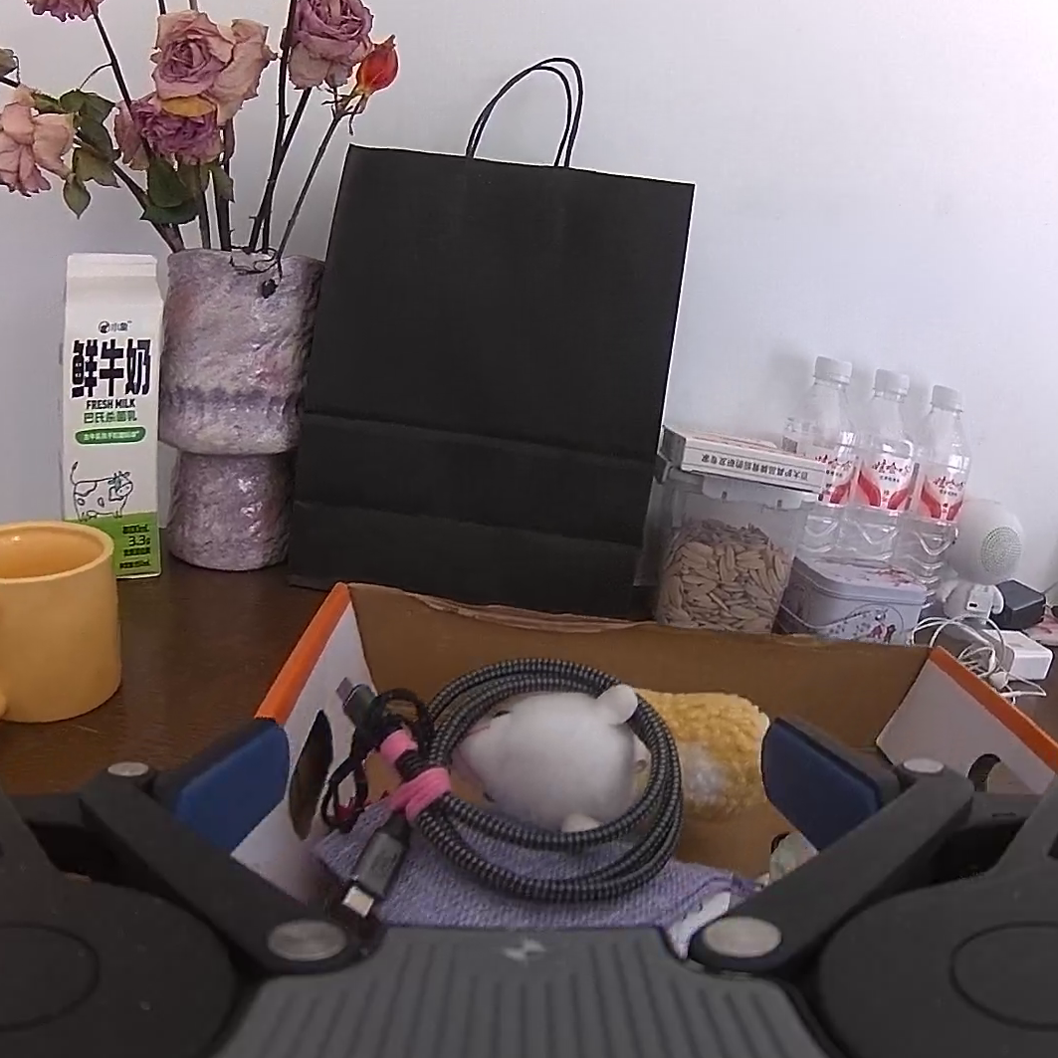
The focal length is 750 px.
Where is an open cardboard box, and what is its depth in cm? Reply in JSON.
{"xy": [630, 647], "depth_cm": 36.6}
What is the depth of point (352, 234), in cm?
48.3
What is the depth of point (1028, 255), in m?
0.59
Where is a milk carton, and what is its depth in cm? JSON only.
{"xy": [112, 413], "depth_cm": 45.1}
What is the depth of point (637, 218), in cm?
47.7
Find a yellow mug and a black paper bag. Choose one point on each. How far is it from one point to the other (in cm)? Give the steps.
Yellow mug: at (29, 623), depth ≈ 28.6 cm
Black paper bag: at (490, 372), depth ≈ 50.8 cm
Offset across the image ≈ 25.6 cm
Depth offset = 50.8 - 28.6 = 22.2 cm
Straight-line distance = sqrt(offset across the image^2 + depth offset^2) = sqrt(25.6^2 + 22.2^2) = 33.9 cm
